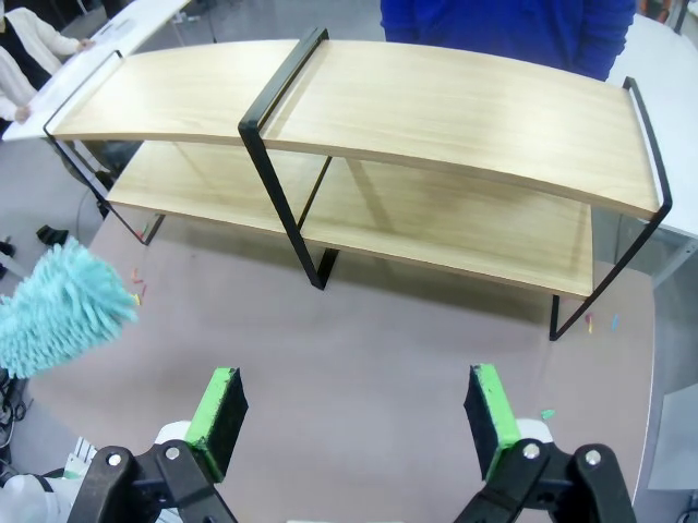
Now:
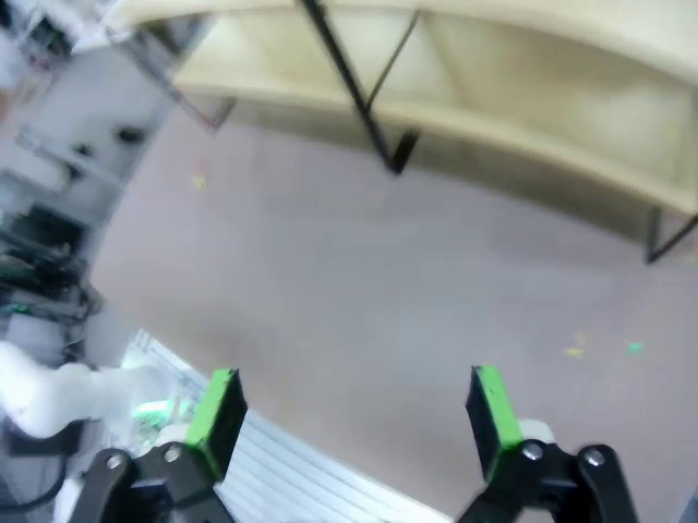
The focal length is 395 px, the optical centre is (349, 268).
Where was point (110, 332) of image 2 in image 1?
[38, 438]
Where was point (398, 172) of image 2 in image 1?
[323, 285]
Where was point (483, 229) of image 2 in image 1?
[403, 332]
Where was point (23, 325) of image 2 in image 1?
out of view
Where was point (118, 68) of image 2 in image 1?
[39, 162]
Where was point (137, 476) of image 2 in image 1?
on the gripper
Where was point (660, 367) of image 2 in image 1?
[578, 426]
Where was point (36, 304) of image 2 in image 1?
out of view
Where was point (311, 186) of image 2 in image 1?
[242, 302]
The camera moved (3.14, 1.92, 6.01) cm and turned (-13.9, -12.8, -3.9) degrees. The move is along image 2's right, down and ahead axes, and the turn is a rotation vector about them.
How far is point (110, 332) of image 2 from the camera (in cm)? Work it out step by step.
In image 1: (38, 438)
Lens distortion: too large to triangulate
Depth by eye ≈ 186.0 cm
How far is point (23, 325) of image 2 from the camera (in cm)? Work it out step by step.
In image 1: out of view, so can't triangulate
Depth by eye ≈ 163.7 cm
